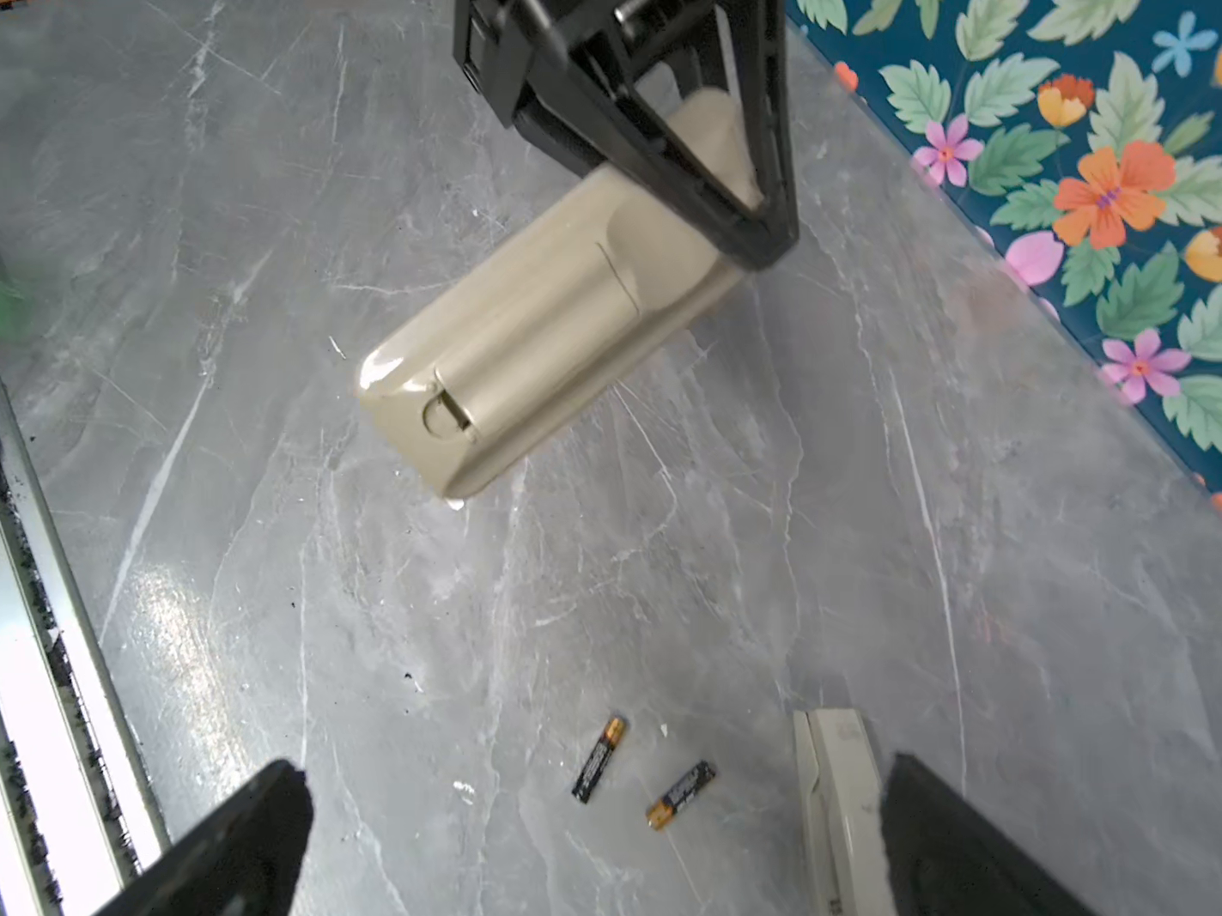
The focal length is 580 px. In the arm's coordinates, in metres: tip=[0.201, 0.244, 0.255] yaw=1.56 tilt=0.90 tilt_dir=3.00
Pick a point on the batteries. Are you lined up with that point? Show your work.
Batteries: pixel (600, 760)
Spot straight below the gripper: (513, 750)
Offset right in the picture ≈ 0.047 m
Offset up in the picture ≈ -0.004 m
Picture right, in the arm's axes = (cos(yaw), sin(yaw)) = (cos(1.56), sin(1.56)) = (0.011, 1.000)
Picture up, in the arm's axes = (-sin(yaw), cos(yaw)) = (-1.000, 0.011)
Move = offset right × picture right + offset up × picture up = 0.047 × (0.011, 1.000) + (-0.004) × (-1.000, 0.011) = (0.005, 0.047) m
Target = tip + move = (0.201, 0.244) + (0.005, 0.047) = (0.206, 0.291) m
Length of the move = √(0.005² + 0.047²) = 0.047 m
Lined up (within 0.02 m)? 0.047 ≥ 0.02, so no
